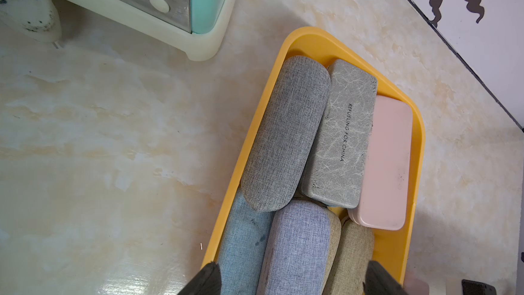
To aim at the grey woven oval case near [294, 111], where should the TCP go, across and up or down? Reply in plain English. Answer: The sideways and vertical offset from the gripper's axis to the grey woven oval case near [294, 111] is 0.6 centimetres to the right and 4.0 centimetres up.
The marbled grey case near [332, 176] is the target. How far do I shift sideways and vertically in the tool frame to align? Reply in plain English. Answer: The sideways and vertical offset from the gripper's axis to the marbled grey case near [332, 176] is 4.8 centimetres to the right and 2.5 centimetres down.
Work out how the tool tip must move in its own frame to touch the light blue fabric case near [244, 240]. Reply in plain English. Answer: The hand-frame displacement from the fingertips to the light blue fabric case near [244, 240] is 4.6 centimetres to the left, 7.5 centimetres down and 9.2 centimetres forward.
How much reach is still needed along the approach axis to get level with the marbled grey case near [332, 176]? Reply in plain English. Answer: The approach depth from the fingertips to the marbled grey case near [332, 176] is about 12.9 centimetres.
